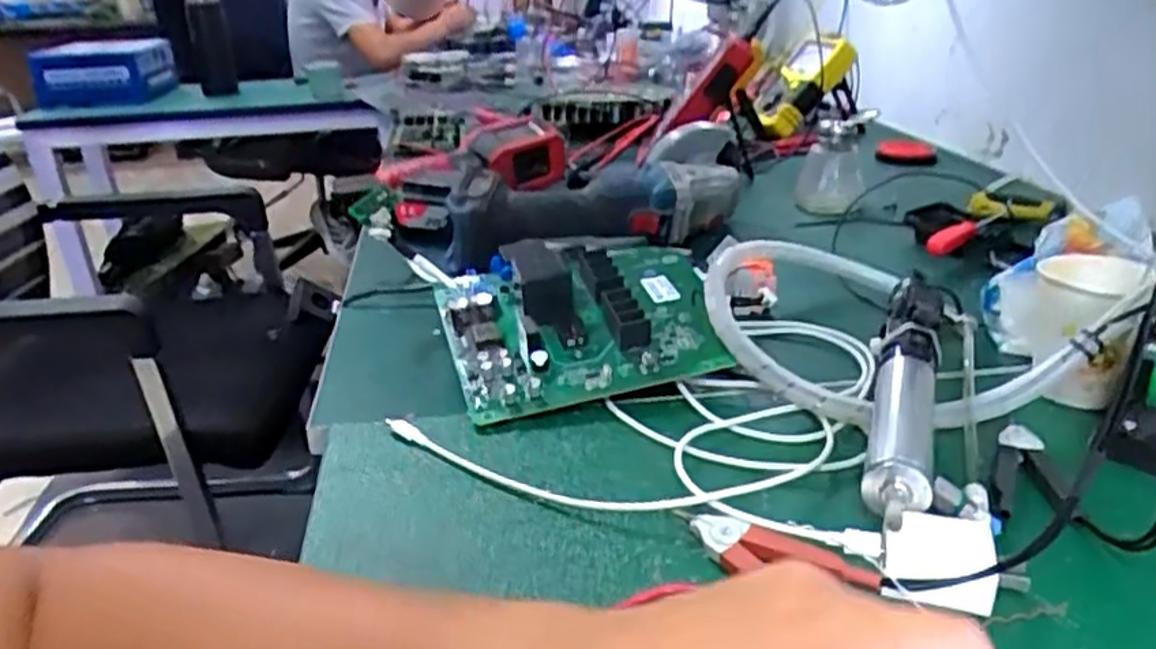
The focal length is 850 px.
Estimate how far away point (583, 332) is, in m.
0.561
